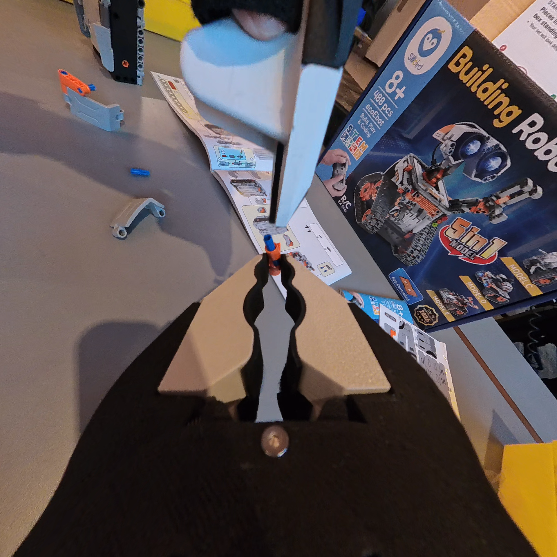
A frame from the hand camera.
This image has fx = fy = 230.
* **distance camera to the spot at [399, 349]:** 0.076 m.
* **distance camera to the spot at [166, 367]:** 0.070 m.
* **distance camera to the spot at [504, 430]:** 0.323 m.
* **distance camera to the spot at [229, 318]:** 0.088 m.
